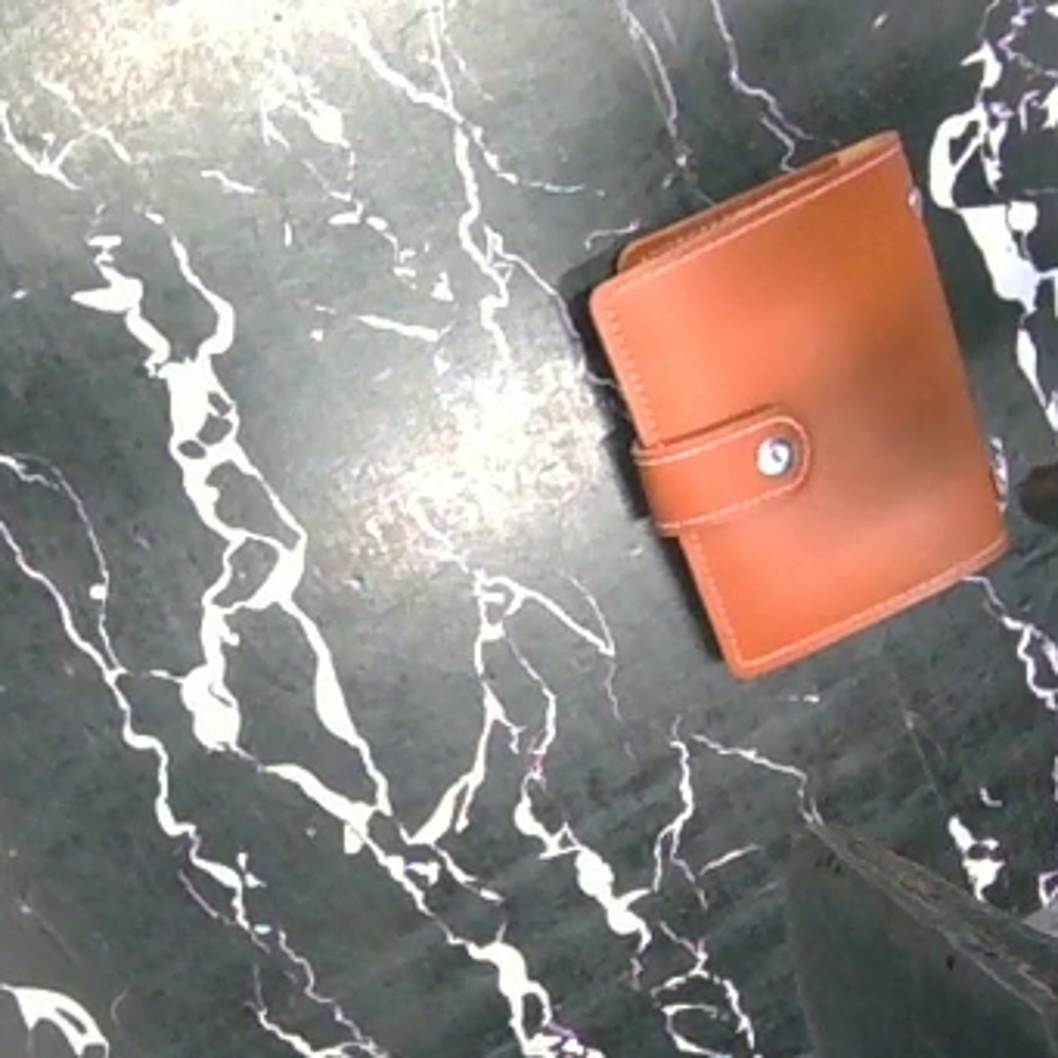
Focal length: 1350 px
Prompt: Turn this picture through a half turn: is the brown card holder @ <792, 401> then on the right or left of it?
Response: Left

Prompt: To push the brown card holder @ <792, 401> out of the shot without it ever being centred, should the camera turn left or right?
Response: Left

